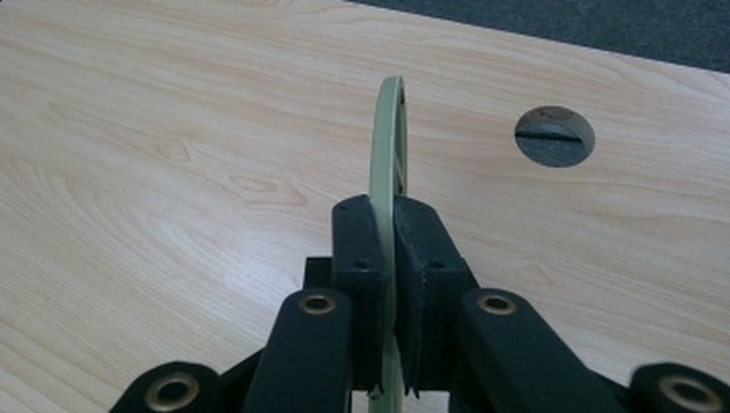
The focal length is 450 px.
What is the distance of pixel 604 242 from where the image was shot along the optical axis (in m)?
0.263

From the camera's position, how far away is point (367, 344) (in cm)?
7.8

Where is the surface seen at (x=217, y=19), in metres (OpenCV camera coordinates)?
(-0.131, -0.167, 0.387)

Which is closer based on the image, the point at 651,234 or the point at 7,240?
the point at 651,234

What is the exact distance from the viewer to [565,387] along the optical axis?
0.055 meters

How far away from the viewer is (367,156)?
1.005ft

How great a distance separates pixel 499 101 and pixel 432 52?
0.221 feet

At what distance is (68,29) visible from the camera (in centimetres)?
40.3

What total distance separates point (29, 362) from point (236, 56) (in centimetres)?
26.3

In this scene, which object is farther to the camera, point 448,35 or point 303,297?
point 448,35

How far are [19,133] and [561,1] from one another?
1218mm

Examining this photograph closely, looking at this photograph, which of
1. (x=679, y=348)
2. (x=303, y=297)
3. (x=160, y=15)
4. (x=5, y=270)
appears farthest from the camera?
(x=160, y=15)

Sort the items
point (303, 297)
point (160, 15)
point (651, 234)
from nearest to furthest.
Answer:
point (303, 297) < point (651, 234) < point (160, 15)

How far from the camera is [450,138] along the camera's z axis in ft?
1.004

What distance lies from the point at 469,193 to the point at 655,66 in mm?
164

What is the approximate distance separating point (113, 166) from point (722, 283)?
39.5cm

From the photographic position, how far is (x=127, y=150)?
1.080 feet

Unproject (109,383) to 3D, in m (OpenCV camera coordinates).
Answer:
(-0.150, 0.104, 0.251)

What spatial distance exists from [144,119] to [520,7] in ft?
3.597

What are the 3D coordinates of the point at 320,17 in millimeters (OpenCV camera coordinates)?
(-38, -161, 374)

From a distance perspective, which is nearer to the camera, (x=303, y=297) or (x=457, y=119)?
(x=303, y=297)

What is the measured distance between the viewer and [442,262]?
79 mm

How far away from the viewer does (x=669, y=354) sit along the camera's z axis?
0.765 feet
